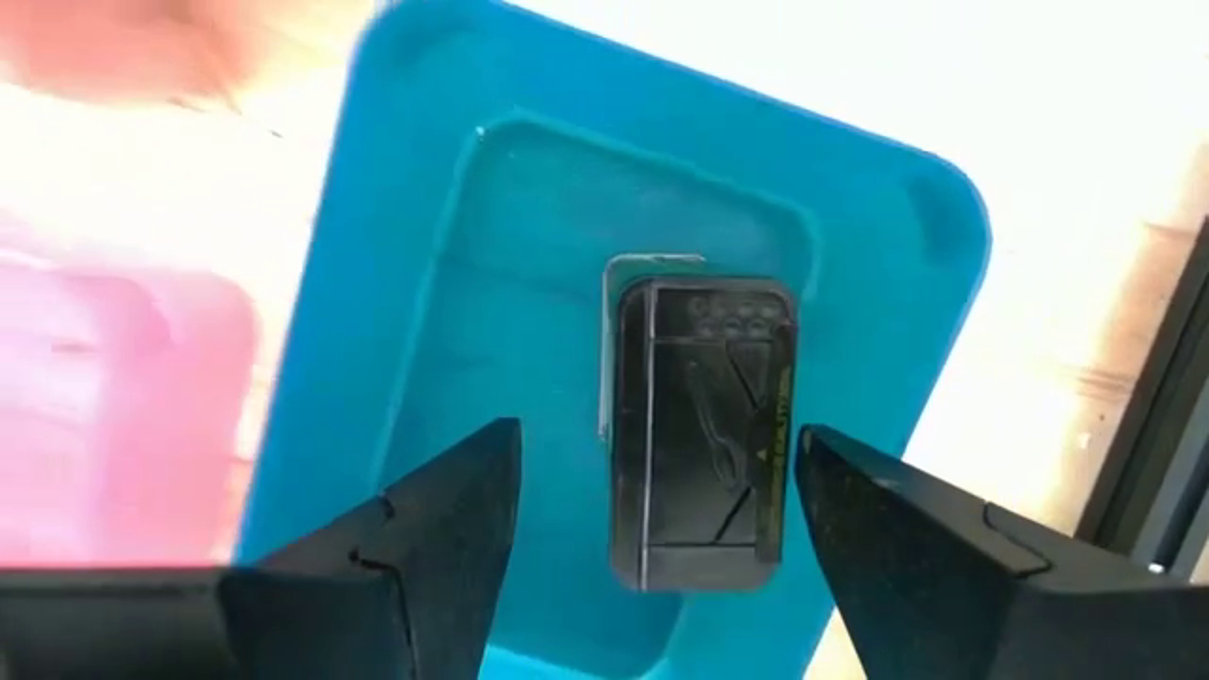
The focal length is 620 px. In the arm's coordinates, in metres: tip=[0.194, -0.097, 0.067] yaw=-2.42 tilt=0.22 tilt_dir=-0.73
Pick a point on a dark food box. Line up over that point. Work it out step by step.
Dark food box: at (701, 433)
Spot straight below the gripper: (664, 449)
Offset right in the picture ≈ 0.006 m
Offset up in the picture ≈ 0.004 m
Picture right, in the arm's axes = (cos(yaw), sin(yaw)) = (cos(-2.42), sin(-2.42)) = (-0.751, -0.661)
Picture up, in the arm's axes = (-sin(yaw), cos(yaw)) = (0.661, -0.751)
Move = offset right × picture right + offset up × picture up = 0.006 × (-0.751, -0.661) + 0.004 × (0.661, -0.751) = (-0.002, -0.007) m
Target = tip + move = (0.194, -0.097) + (-0.002, -0.007) = (0.192, -0.104) m
Length of the move = √((-0.002)² + (-0.007)²) = 0.007 m
Lined up already (within 0.02 m)? 0.007 < 0.02, so yes
